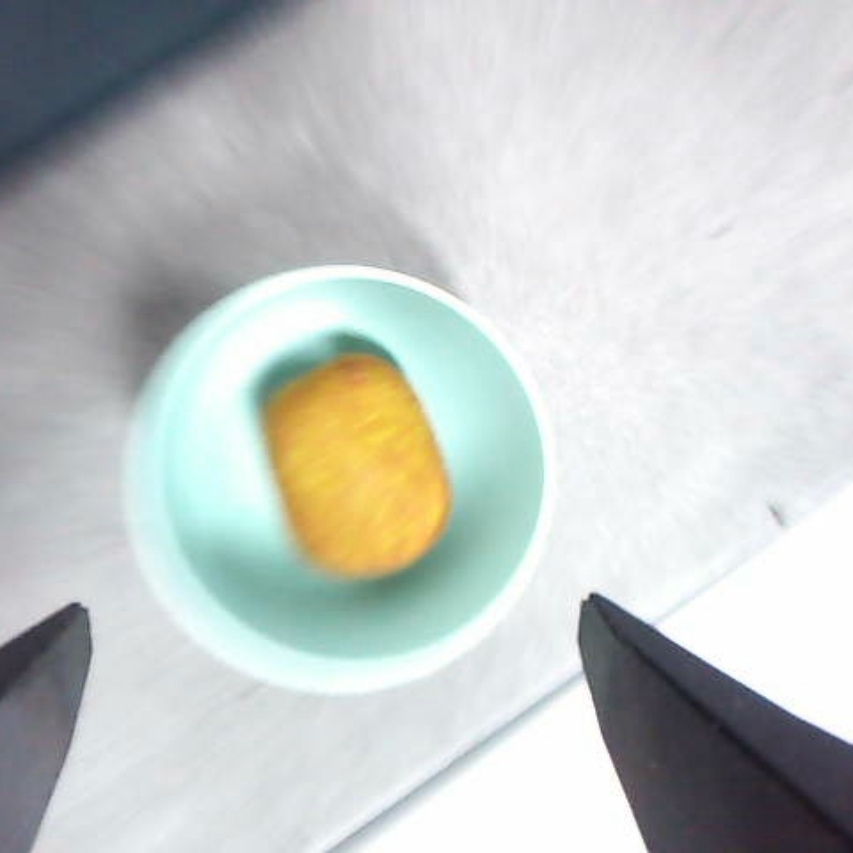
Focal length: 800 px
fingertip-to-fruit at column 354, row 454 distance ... 12.5 cm
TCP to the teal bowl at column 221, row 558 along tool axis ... 13.0 cm
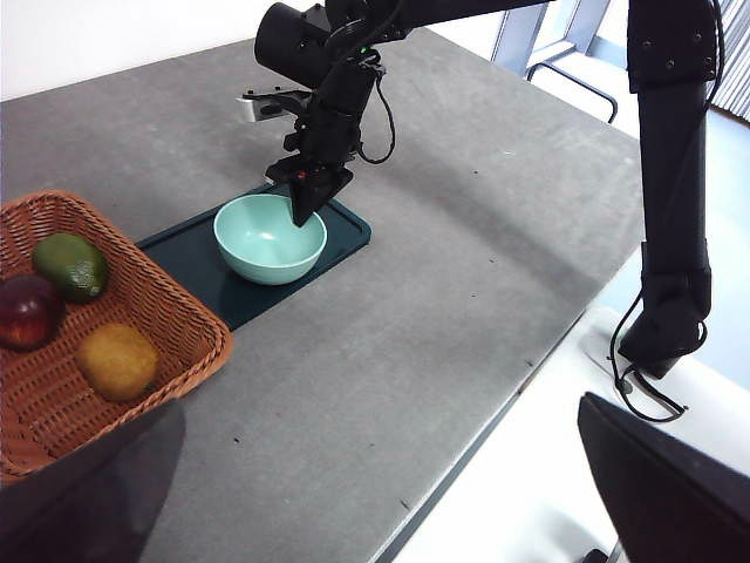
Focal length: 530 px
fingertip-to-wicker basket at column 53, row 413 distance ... 44.5 cm
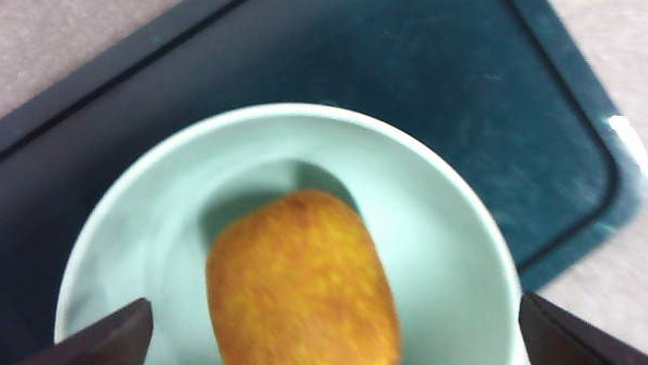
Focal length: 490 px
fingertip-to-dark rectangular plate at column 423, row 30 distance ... 11.9 cm
